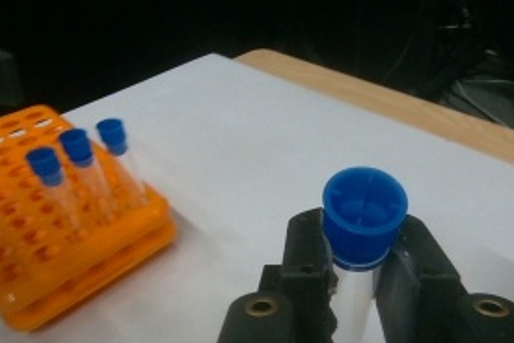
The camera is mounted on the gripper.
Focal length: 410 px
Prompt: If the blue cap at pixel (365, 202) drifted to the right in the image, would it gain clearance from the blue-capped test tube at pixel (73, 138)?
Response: yes

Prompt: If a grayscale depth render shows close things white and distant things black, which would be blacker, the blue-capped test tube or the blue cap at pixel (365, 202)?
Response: the blue-capped test tube

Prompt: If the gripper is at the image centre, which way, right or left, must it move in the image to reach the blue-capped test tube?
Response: left

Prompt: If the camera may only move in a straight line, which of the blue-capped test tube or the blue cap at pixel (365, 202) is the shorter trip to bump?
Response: the blue cap

